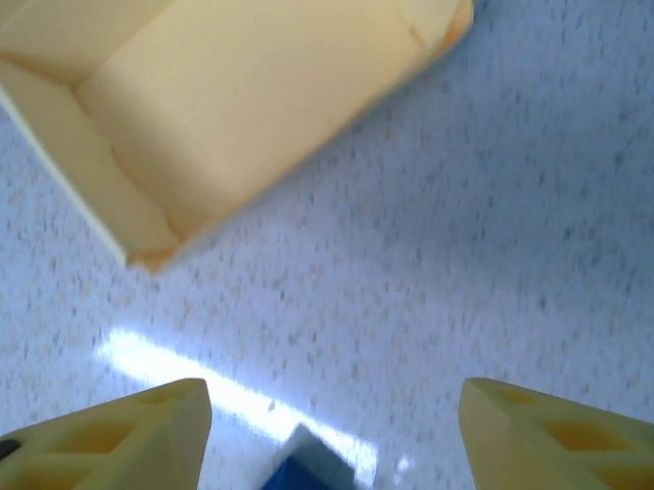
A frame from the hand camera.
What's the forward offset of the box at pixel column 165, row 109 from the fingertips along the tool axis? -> ~5.0in
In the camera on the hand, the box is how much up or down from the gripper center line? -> up: 1.9in
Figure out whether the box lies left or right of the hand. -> left
